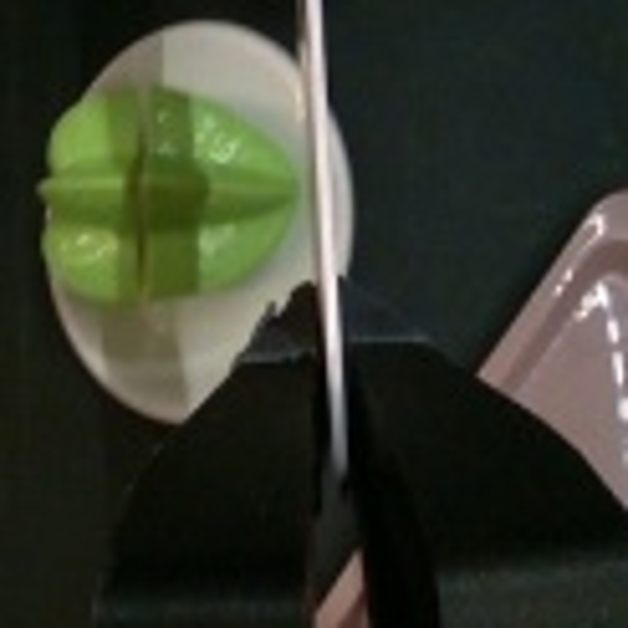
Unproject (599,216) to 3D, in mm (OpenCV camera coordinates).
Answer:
(98, -25, 276)

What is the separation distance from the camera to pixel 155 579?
73 mm

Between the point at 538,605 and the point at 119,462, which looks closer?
the point at 538,605

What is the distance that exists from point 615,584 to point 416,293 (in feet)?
0.69

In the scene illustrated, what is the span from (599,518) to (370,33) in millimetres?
240

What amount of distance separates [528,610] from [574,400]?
21.6 centimetres

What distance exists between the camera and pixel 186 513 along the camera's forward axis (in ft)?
0.26

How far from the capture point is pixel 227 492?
83 mm

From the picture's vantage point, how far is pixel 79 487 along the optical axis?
0.901 ft

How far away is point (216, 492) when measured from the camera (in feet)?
0.27

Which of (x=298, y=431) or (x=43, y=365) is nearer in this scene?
(x=298, y=431)

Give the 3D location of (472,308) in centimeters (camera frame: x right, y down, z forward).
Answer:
(5.5, -0.2, 28.4)

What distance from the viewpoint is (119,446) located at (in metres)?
0.28

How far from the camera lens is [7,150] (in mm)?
290

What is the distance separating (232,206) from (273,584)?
0.18 m

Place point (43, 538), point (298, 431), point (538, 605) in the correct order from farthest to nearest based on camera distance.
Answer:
point (43, 538) → point (298, 431) → point (538, 605)

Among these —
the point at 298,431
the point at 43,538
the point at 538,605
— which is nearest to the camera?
the point at 538,605

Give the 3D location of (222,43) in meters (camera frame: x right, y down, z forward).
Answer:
(-0.034, -0.075, 0.293)

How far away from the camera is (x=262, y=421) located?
9.7 cm

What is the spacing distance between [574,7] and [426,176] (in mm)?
77

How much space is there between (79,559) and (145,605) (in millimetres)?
214

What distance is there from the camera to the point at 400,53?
0.30 m
